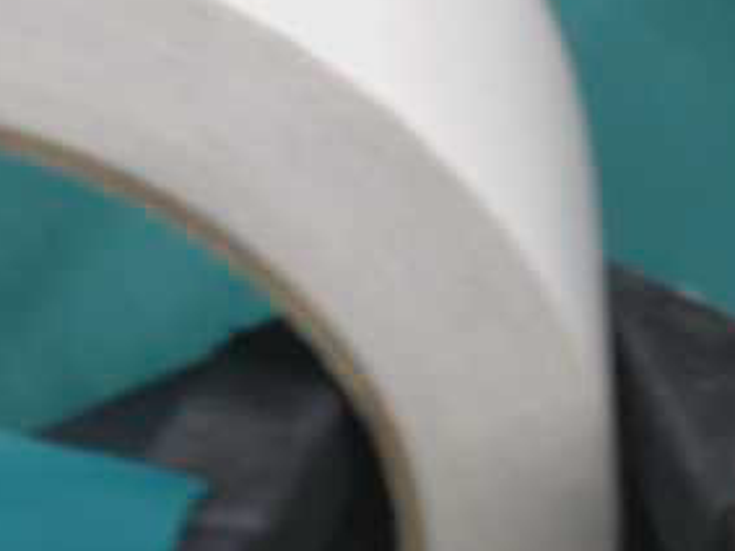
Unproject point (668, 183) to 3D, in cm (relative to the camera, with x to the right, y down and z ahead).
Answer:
(5.8, -1.8, 31.6)

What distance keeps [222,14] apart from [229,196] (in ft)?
0.043

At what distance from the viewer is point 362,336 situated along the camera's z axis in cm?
11.3

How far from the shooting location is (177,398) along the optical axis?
11.2 cm

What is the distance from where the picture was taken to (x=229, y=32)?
99 mm

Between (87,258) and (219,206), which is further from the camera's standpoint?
(87,258)

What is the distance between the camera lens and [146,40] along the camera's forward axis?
0.100 metres

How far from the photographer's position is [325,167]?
10.4 cm

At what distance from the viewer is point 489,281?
0.357 ft

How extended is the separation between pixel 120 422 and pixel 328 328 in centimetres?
1.5

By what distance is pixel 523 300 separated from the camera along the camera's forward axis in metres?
0.110

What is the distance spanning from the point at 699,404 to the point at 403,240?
0.022 meters

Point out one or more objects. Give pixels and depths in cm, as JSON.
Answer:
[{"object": "roll", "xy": [170, 68], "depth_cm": 10.1}]

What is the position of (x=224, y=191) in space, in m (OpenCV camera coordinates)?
(-0.009, -0.005, 0.106)

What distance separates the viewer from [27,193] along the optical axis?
1.217ft

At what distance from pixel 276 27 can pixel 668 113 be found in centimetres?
22.8

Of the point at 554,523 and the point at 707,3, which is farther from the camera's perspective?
the point at 707,3
